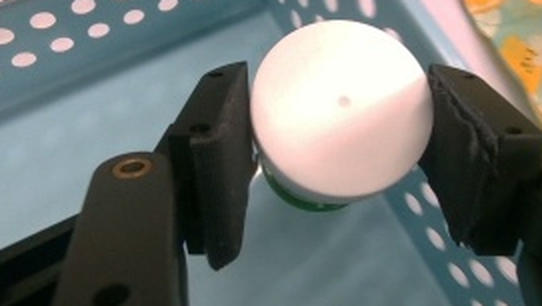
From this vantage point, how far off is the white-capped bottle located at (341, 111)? Around 95 mm.
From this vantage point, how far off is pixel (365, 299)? Around 170 mm.
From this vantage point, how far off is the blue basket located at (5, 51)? Around 166 mm.
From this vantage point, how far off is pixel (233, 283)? Around 171 mm.
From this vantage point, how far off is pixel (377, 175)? Around 95 mm.
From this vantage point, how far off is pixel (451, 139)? Around 91 mm.
